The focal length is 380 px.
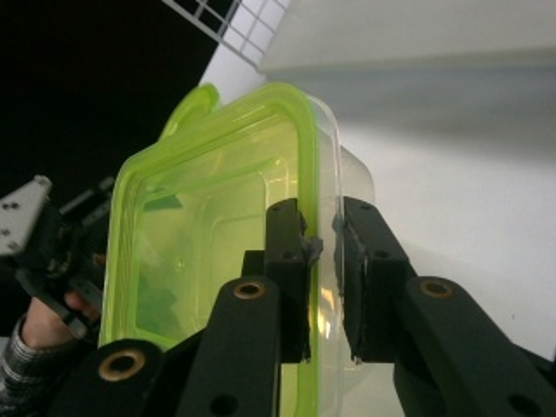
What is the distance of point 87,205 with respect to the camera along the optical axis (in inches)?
13.13

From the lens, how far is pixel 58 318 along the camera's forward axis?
1.145 ft

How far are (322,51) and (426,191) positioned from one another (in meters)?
0.158

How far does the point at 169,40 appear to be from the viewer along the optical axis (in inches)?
46.02

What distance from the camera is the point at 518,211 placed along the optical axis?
0.514 feet

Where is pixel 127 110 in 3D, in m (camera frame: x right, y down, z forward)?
(-0.462, -0.303, 1.171)

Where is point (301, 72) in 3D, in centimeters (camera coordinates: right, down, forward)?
(2.0, -11.7, 32.4)

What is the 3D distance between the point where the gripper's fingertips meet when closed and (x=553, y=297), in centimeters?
9.8

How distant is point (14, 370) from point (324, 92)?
395 mm

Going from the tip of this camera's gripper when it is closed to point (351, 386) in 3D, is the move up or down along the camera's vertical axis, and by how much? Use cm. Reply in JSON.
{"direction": "down", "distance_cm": 8.3}

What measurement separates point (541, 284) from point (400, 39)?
0.162 m

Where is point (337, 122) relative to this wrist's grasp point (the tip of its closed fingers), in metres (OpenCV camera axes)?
(0.032, -0.069, 0.160)

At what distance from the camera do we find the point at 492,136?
0.177m

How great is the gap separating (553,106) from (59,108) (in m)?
1.197

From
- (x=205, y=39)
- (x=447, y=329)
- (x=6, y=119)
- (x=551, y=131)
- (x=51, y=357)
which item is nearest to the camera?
(x=447, y=329)

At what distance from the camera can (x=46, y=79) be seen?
103.7cm

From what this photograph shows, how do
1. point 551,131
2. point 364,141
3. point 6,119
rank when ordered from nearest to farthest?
point 551,131 → point 364,141 → point 6,119

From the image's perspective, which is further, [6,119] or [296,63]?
[6,119]

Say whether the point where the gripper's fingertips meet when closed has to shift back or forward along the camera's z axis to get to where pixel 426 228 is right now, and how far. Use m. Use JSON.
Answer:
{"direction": "forward", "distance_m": 0.075}

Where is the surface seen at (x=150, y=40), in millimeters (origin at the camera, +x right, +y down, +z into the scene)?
(-384, -506, 1141)

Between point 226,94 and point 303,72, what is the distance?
159 mm

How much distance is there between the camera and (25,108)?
1030 millimetres

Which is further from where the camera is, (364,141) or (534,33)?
(364,141)

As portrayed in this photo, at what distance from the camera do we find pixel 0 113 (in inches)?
39.47

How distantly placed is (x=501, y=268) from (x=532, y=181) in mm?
39

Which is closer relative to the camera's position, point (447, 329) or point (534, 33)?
point (447, 329)

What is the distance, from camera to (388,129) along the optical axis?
0.231 m
